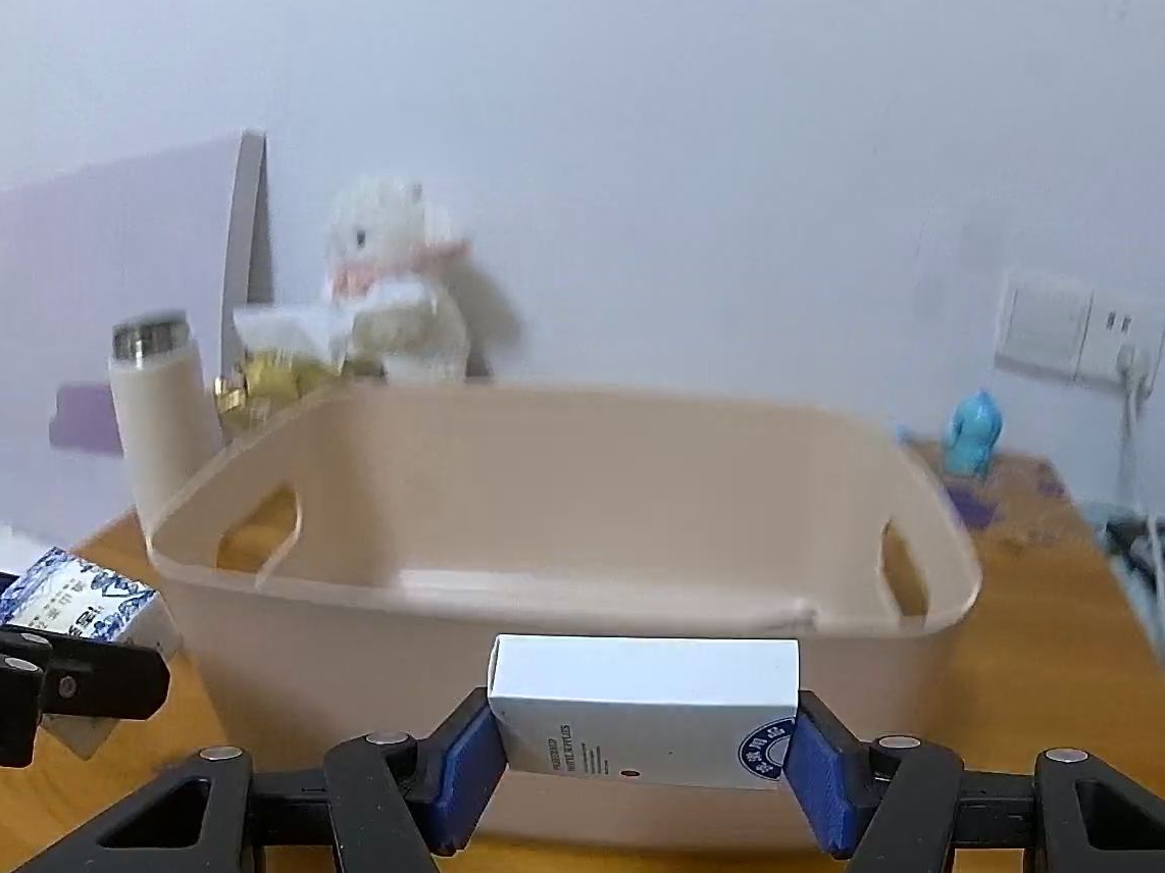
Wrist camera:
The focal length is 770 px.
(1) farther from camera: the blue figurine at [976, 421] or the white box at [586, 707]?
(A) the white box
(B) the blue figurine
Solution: B
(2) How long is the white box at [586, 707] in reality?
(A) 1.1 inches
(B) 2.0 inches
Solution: B
